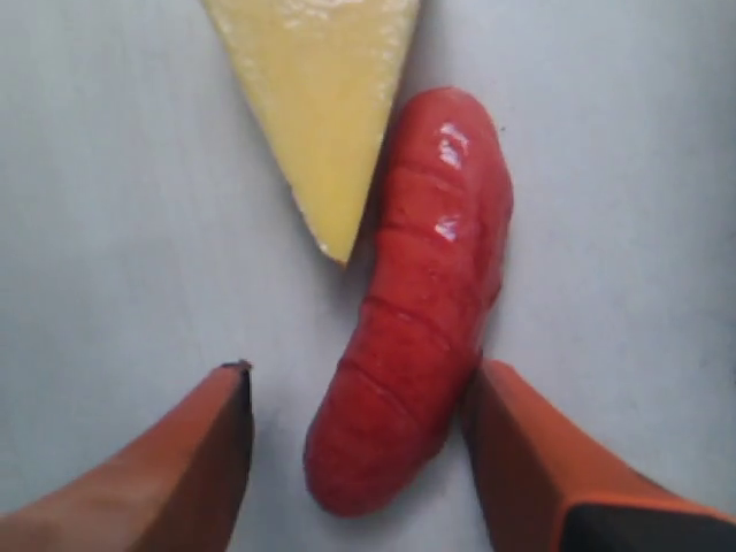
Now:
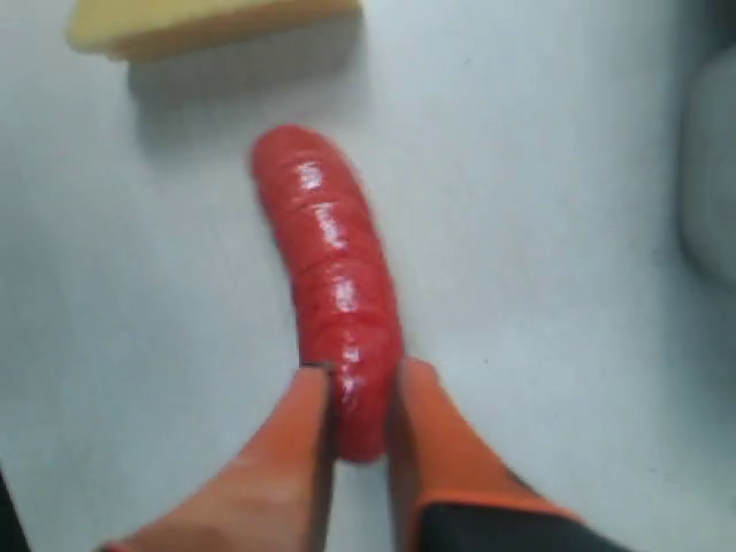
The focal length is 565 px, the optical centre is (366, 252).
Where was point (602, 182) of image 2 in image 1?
[669, 268]
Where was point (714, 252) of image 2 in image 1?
out of view
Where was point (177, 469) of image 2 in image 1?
out of view
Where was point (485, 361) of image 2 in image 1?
hidden
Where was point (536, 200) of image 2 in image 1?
[583, 287]
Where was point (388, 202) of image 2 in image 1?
hidden
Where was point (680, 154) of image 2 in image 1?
out of view
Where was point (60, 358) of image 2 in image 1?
out of view
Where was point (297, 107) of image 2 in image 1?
hidden
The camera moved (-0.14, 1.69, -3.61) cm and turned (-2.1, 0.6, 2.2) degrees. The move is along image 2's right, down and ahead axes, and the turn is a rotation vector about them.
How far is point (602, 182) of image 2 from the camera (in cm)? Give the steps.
In image 1: (669, 268)
Lens distortion: small
With the camera's turn undone = (669, 268) rotated by (2.1, -0.6, -2.2) degrees = (661, 236)
Disparity in x = 661 - 602 = 59 px
Pixels from centre = 661 - 366 = 295 px
Depth = (focal length * move right - pixels from centre * move ahead) / disparity = (565 * (-0.14) - 295 * (-3.61)) / 59 = (-79.1 - (-1064.95)) / 59 = 985.85 / 59 = 16.7 cm
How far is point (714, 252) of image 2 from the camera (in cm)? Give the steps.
In image 1: out of view, so can't triangulate
Depth: about 15.3 cm
